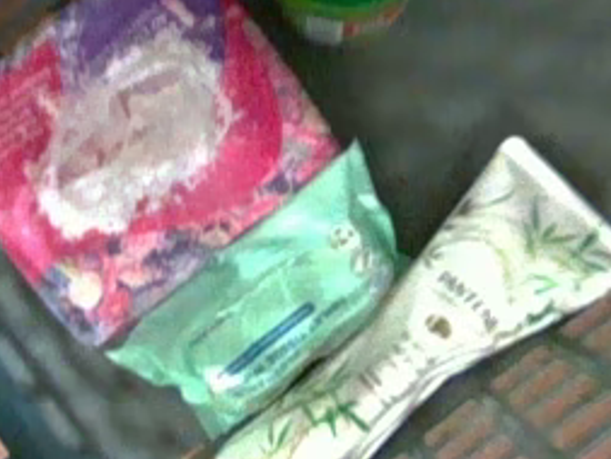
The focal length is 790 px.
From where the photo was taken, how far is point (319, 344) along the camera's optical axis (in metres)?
0.33

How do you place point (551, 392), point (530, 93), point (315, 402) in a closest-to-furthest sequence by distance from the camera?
point (551, 392)
point (315, 402)
point (530, 93)

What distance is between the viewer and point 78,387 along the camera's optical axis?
360 mm

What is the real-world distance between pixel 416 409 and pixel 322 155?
0.12 metres

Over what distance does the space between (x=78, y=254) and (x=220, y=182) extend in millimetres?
62

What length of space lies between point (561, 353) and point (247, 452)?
0.13 metres

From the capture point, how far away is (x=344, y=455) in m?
0.31

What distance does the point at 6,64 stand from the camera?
30.4 centimetres

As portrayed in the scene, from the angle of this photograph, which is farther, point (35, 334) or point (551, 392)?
point (35, 334)

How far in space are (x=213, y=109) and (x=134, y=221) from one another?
0.05m

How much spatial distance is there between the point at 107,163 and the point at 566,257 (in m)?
0.18

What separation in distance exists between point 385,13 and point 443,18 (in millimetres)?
52

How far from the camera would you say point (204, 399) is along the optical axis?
328 millimetres

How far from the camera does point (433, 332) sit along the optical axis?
1.007 ft

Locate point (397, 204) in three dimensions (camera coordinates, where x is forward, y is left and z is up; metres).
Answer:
(0.356, -0.041, 0.011)

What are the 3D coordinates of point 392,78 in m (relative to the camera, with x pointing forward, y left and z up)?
(0.358, -0.039, 0.068)

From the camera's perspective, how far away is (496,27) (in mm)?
357

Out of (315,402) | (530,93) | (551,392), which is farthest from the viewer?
(530,93)

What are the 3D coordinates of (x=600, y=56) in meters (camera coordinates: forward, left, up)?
(0.355, -0.130, 0.077)

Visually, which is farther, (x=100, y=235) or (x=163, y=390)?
(x=163, y=390)

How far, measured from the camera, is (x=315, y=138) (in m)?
0.31

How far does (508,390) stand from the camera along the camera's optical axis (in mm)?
317

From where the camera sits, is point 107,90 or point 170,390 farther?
point 170,390
